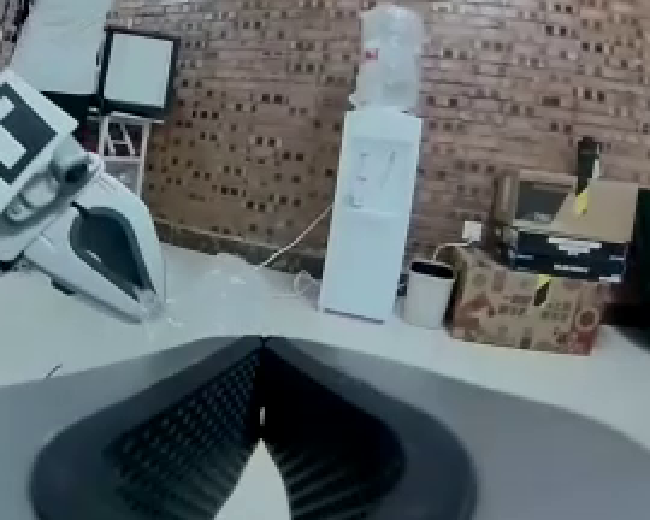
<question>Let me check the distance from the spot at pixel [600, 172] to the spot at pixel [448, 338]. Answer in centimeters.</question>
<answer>Somewhere around 105.8 centimeters.</answer>
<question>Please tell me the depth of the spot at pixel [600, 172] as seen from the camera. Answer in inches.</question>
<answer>59.9 inches or so.</answer>
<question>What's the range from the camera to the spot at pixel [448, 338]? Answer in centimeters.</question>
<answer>It's 147.1 centimeters away.</answer>
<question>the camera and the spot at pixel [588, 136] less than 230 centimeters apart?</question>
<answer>Yes.</answer>
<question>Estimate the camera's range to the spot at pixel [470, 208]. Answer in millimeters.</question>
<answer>About 1712 millimeters.</answer>
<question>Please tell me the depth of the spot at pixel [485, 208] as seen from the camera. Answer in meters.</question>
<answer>Its depth is about 1.699 meters.</answer>
